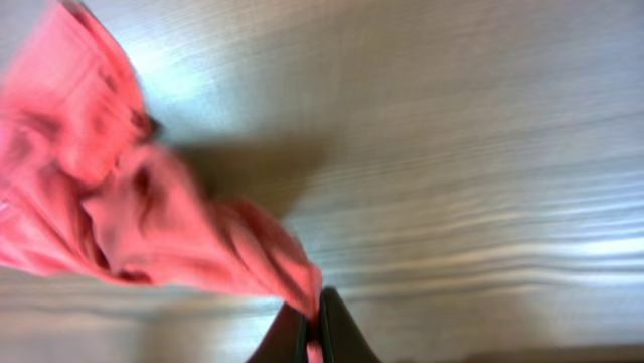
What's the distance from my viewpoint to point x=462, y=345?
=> 12.4 inches
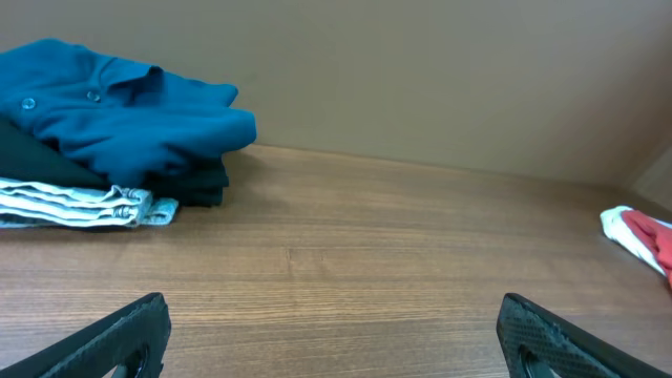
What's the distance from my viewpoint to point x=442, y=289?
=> 15.3 inches
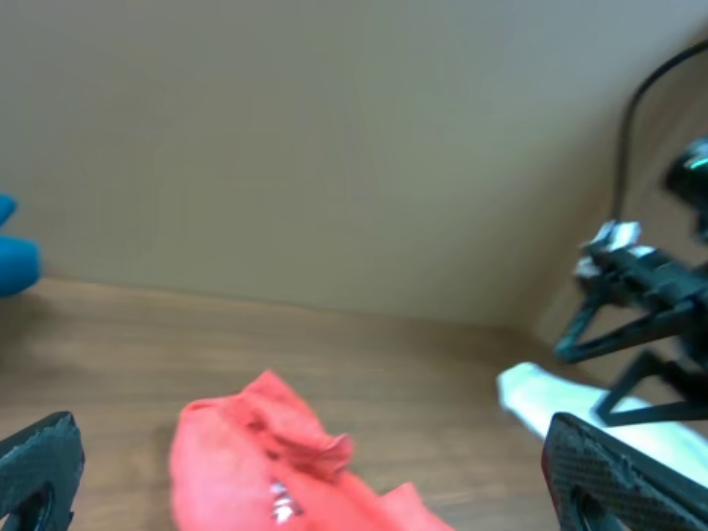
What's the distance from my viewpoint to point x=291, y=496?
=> 13.7 inches
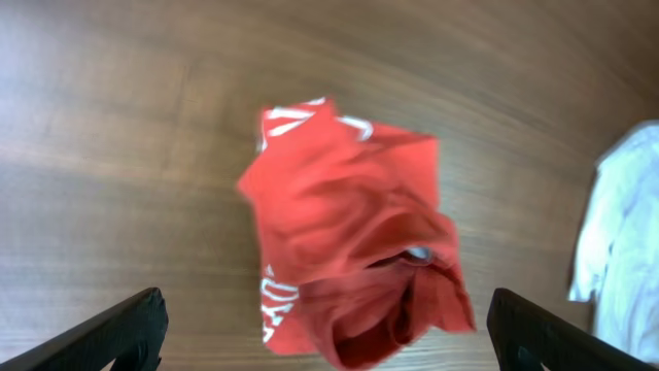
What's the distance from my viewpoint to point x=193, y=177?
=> 10.4 inches
